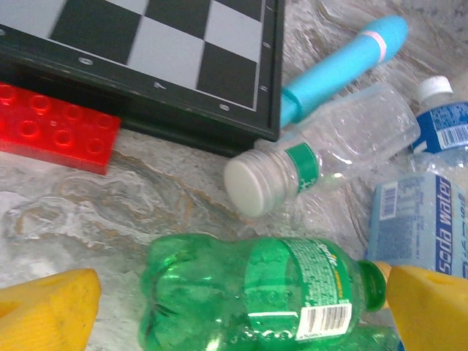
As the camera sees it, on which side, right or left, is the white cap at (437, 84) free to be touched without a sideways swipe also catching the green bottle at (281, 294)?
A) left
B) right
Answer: B
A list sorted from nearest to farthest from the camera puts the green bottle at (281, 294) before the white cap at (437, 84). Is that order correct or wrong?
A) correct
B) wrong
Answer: A
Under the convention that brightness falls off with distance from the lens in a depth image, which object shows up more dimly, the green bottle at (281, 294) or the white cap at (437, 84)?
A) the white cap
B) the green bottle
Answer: A
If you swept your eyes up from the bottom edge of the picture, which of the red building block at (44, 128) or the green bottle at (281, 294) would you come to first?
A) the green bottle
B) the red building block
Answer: A
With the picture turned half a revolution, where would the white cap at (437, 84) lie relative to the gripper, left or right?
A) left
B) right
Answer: A
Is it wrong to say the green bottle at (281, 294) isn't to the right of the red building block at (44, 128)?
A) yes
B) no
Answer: A
